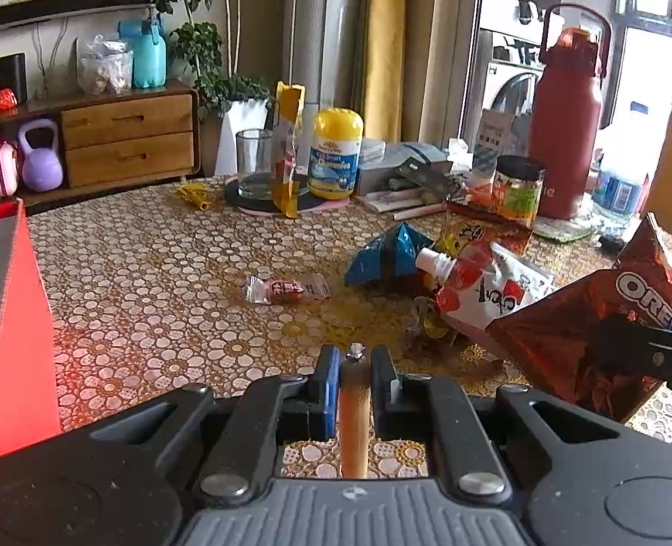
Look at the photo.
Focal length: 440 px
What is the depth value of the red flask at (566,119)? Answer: 48.8 cm
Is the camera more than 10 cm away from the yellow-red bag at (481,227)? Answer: yes
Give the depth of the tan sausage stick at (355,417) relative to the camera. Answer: 13.0 cm
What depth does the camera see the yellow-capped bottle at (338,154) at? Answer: 50.5 cm
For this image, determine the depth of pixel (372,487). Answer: 6.2 cm
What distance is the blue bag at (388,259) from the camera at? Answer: 36.9 cm
